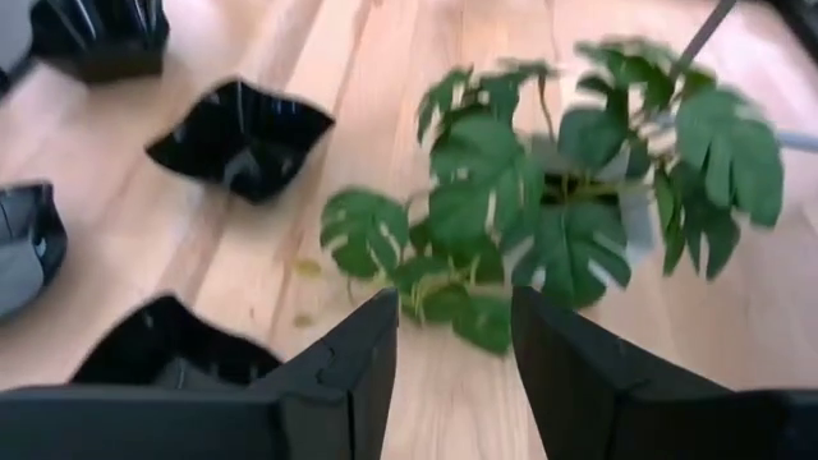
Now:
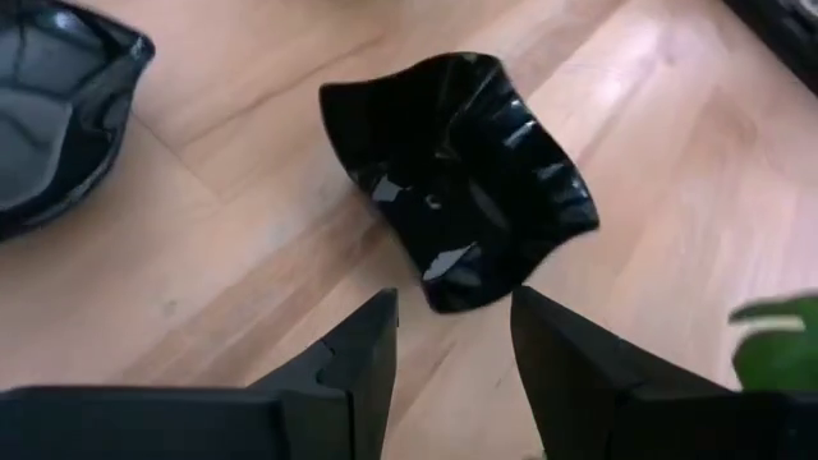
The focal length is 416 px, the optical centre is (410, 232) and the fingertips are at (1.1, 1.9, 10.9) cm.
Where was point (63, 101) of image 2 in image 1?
[26, 233]
